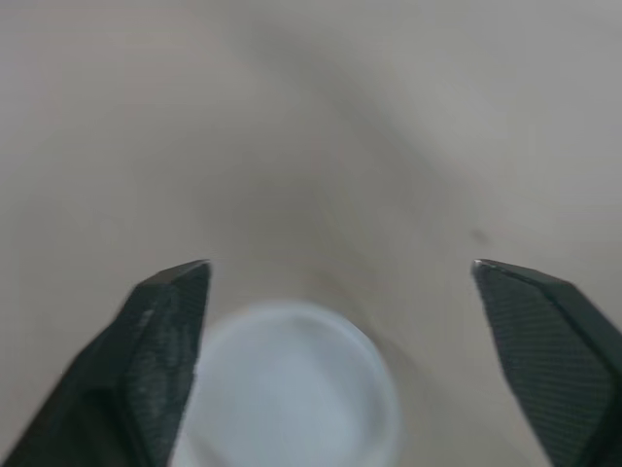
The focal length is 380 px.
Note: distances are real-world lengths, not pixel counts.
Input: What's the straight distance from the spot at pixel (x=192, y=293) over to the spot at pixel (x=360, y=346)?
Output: ~63mm.
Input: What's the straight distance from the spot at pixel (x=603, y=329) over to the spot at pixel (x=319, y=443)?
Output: ~84mm.
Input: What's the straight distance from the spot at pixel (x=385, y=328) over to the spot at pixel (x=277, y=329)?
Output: ~36mm.
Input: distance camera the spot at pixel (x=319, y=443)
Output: ~114mm.
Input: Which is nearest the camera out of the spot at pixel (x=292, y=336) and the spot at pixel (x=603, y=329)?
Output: The spot at pixel (x=603, y=329).
